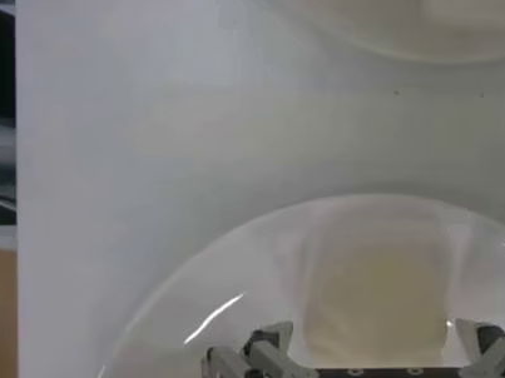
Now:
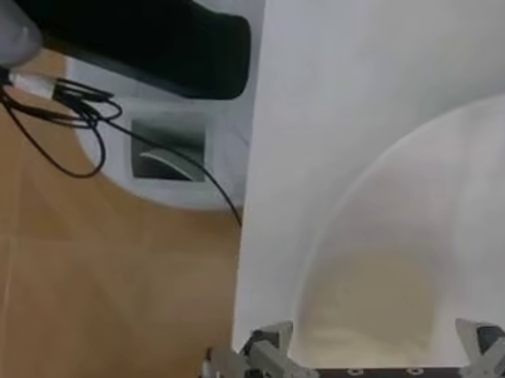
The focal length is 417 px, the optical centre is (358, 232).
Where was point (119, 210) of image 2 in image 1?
out of view
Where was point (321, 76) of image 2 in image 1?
[99, 176]
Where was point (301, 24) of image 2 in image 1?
[67, 113]
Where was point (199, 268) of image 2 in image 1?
hidden
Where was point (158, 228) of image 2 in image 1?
[12, 271]
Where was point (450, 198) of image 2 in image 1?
[254, 315]
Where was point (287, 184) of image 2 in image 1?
[71, 306]
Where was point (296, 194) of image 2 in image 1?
[83, 317]
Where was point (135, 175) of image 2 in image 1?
out of view
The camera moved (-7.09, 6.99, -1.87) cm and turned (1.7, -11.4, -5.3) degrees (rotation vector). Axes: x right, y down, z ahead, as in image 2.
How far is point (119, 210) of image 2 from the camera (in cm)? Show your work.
Match in image 1: out of view, so can't triangulate
Estimated depth ≈ 115.5 cm
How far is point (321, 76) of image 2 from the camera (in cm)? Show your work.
Match in image 1: (99, 176)
Lens distortion: small
Corrected for the turn = (99, 176) rotated by (-1.7, 11.4, 5.3) degrees = (208, 175)
Disparity in x = 208 − 321 = -113 px
Pixels from centre = 208 − 358 = -150 px
Depth = (focal length × move right − pixels from centre × move ahead) ÷ disparity = (417 × (-7.09) − (-150) × (-1.87)) ÷ (-113) = (-2956.53 − 280.5) ÷ (-113) = -3237.03 ÷ (-113) = 28.6 cm
